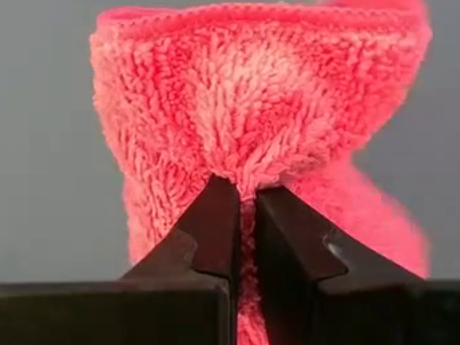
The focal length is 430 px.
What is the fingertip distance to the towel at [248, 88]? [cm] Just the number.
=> 2.8
